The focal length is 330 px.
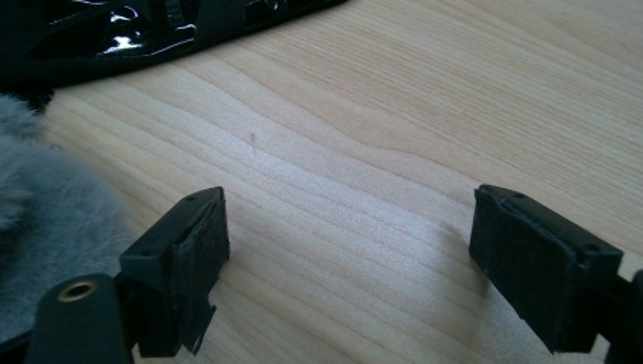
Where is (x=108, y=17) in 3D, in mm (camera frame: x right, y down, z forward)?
(-91, -71, 140)

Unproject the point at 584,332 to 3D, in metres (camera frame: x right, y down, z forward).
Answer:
(0.049, 0.028, 0.061)

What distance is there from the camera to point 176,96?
0.446 ft

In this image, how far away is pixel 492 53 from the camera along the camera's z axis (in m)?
0.15

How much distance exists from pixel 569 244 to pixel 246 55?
0.449 ft

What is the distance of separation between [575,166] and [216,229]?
5.11 inches

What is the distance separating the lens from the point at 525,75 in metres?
0.14

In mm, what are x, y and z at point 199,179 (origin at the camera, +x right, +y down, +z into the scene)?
(-43, -1, 117)

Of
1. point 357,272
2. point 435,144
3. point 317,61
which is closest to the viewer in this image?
point 357,272

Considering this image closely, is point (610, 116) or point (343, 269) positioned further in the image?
point (610, 116)

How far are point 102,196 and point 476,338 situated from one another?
0.419 ft

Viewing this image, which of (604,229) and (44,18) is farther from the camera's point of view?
(44,18)

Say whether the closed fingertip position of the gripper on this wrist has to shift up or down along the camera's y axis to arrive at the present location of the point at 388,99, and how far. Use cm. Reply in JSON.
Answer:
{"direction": "up", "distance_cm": 4.1}

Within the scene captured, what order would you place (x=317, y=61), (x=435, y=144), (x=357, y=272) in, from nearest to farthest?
(x=357, y=272) < (x=435, y=144) < (x=317, y=61)

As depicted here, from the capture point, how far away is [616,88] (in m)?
0.14

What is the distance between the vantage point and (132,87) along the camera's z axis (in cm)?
13.8

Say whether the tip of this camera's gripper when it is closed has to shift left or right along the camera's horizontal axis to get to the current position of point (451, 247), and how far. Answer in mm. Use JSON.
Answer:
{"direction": "right", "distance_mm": 34}

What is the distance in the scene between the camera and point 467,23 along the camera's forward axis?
0.530 feet

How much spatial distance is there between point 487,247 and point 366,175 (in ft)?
0.16

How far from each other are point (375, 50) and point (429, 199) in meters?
0.08

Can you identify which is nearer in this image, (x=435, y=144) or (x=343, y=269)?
(x=343, y=269)

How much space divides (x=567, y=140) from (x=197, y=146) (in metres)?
0.14

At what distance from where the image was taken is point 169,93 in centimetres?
13.7

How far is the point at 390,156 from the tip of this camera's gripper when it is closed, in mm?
26

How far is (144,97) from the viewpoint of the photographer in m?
0.14

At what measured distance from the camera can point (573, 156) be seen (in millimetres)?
125

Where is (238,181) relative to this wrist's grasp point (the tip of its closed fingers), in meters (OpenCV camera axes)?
(-0.038, -0.007, 0.005)
